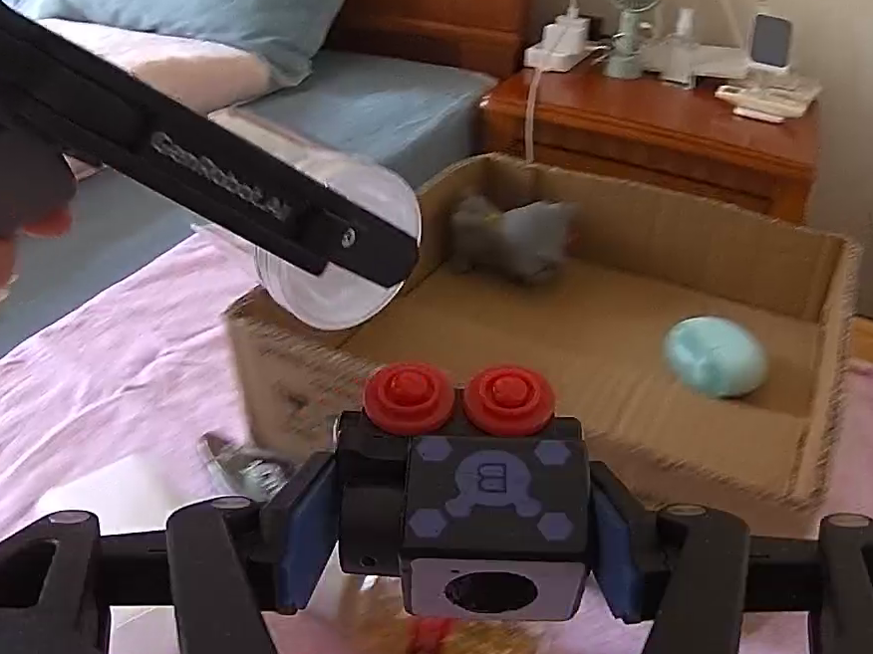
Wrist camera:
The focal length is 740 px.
<question>Measure longest side of the grey toy.</question>
<answer>roughly 7.1 centimeters</answer>
<question>From this photo, how wide is the grey toy?</question>
<answer>roughly 4.2 centimeters</answer>
